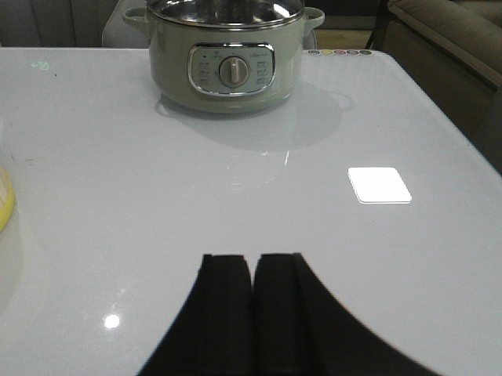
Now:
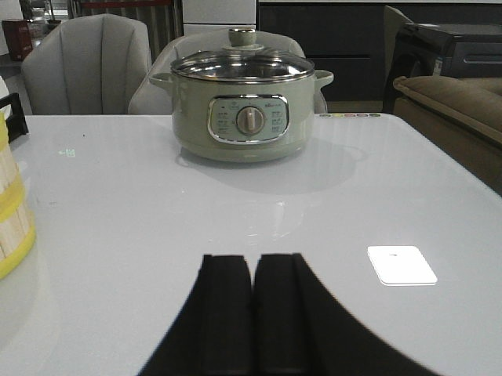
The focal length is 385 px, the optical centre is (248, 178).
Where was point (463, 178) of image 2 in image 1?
[448, 132]
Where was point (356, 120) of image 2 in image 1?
[346, 58]
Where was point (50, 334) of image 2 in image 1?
[39, 310]
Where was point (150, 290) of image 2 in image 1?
[135, 261]
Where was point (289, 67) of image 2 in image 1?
[276, 6]
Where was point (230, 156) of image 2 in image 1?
[213, 107]
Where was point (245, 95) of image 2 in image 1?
[228, 44]
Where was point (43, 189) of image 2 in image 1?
[17, 142]
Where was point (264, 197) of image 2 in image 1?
[248, 155]
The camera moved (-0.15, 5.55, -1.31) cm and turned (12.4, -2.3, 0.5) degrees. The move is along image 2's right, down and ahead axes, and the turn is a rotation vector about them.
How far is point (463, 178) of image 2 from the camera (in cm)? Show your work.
In image 1: (448, 132)
Lens distortion: small
With the camera's turn undone = (448, 132) rotated by (-12.4, 2.3, -0.5) degrees = (467, 214)
Disparity in y = 214 − 178 = 36 px
Pixels from centre = 214 − 178 = 36 px
Depth = (focal length × move down − pixels from centre × move ahead) / disparity = (385 × 5.55 − 36 × (-1.31)) / 36 = (2136.75 − (-47.16)) / 36 = 2183.91 / 36 = 60.7 cm
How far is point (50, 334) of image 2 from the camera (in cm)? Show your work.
In image 1: (39, 310)
Lens distortion: small
With the camera's turn undone = (39, 310) rotated by (-12.4, 2.3, -0.5) degrees = (39, 410)
Disparity in y = 410 − 334 = 76 px
Pixels from centre = 410 − 178 = 232 px
Depth = (focal length × move down − pixels from centre × move ahead) / disparity = (385 × 5.55 − 232 × (-1.31)) / 76 = (2136.75 − (-303.92)) / 76 = 2440.67 / 76 = 32.1 cm
